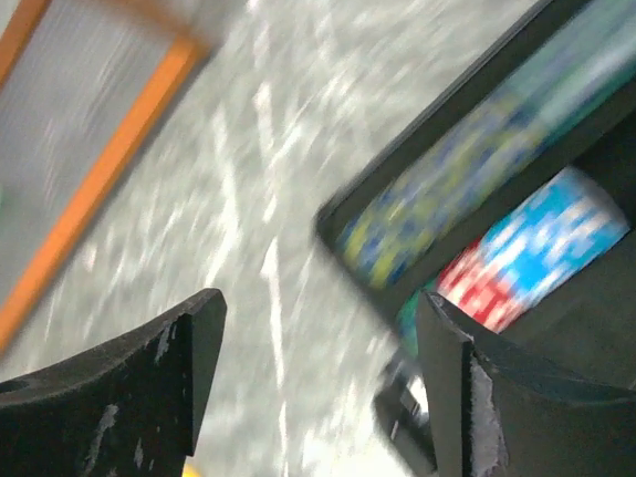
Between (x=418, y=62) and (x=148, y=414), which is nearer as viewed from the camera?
(x=148, y=414)

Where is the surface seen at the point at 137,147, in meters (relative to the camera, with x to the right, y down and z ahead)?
(-0.147, -0.074, 0.397)

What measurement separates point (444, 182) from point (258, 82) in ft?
0.593

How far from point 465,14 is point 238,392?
29.6 cm

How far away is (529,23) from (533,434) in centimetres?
21.9

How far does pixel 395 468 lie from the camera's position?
0.987ft

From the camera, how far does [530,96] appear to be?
211 millimetres

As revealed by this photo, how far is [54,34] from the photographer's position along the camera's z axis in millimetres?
429

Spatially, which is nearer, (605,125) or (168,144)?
(605,125)

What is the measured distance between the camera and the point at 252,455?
346 mm

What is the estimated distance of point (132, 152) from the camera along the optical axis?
376 millimetres

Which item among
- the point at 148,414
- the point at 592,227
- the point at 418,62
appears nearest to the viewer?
the point at 148,414

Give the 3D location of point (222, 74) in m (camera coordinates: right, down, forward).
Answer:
(-0.071, -0.123, 0.363)

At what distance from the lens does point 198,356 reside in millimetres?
128

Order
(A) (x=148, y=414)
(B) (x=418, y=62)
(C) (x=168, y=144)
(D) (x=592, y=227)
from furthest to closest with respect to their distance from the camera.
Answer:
(C) (x=168, y=144)
(B) (x=418, y=62)
(D) (x=592, y=227)
(A) (x=148, y=414)

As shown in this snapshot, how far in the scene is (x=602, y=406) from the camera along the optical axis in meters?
0.045

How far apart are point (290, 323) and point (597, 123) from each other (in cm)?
22.1

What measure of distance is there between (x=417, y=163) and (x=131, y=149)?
0.784 ft

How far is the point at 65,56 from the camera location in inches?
16.81

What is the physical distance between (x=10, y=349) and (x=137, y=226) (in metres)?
0.192

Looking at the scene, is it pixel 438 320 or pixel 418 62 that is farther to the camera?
pixel 418 62

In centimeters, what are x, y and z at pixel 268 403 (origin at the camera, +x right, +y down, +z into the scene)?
(-3.5, 11.7, 34.1)

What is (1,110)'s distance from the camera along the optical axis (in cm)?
46.1
